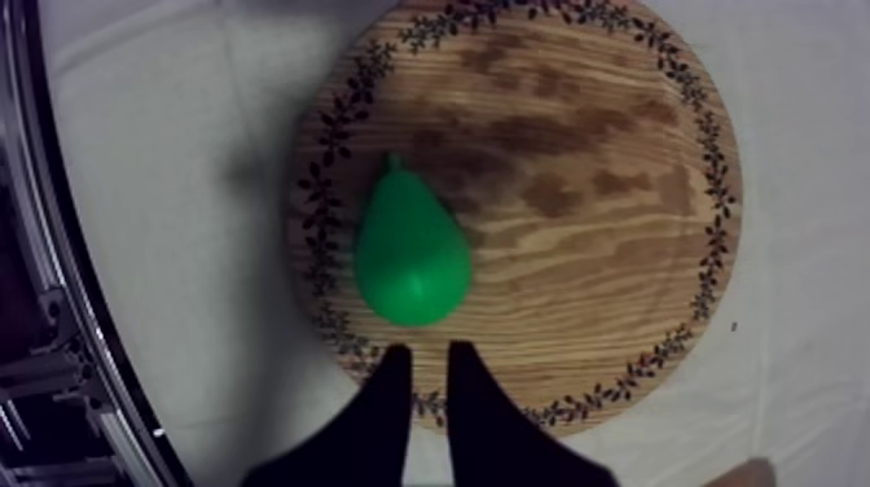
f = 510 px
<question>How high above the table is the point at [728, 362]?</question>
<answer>0.0cm</answer>
